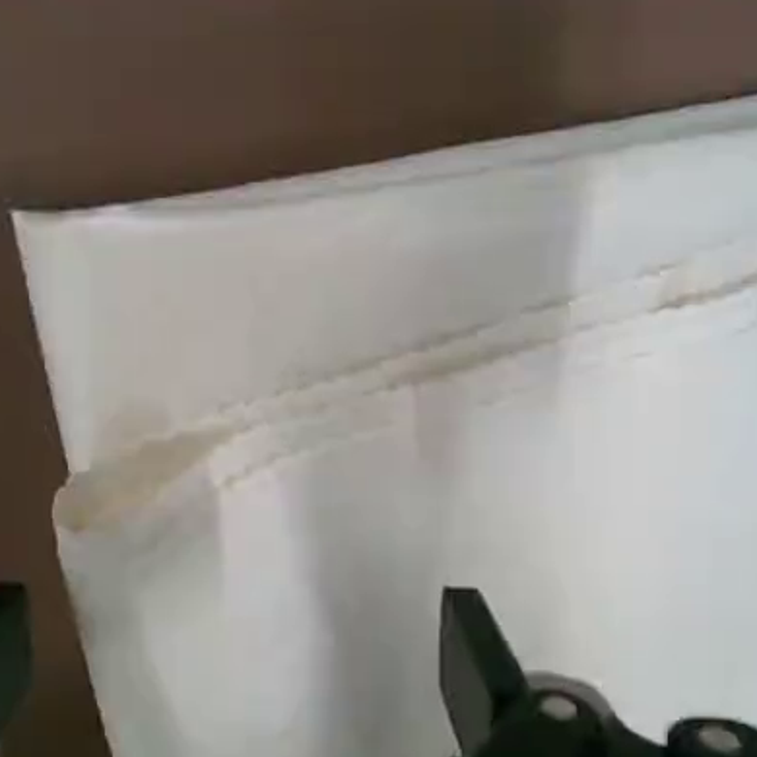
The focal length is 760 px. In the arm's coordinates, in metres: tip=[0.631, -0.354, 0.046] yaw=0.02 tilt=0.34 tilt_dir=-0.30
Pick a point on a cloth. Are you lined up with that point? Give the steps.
Cloth: at (571, 375)
Spot straight below the gripper: (202, 527)
Gap right in the image ≈ 0.107 m
Gap up in the image ≈ 0.031 m
Image right, in the arm's axes = (cos(yaw), sin(yaw)) = (cos(0.02), sin(0.02)) = (1.000, 0.020)
Image up, in the arm's axes = (-sin(yaw), cos(yaw)) = (-0.020, 1.000)
Move = gap right · image right + gap up · image up = 0.107 · (1.000, 0.020) + 0.031 · (-0.020, 1.000) = (0.106, 0.033) m
Goal = tip + move = (0.631, -0.354) + (0.106, 0.033) = (0.737, -0.321) m
Distance to move = √(0.106² + 0.033²) = 0.111 m
Lined up (within 0.02 m)? 0.111 ≥ 0.02, so no
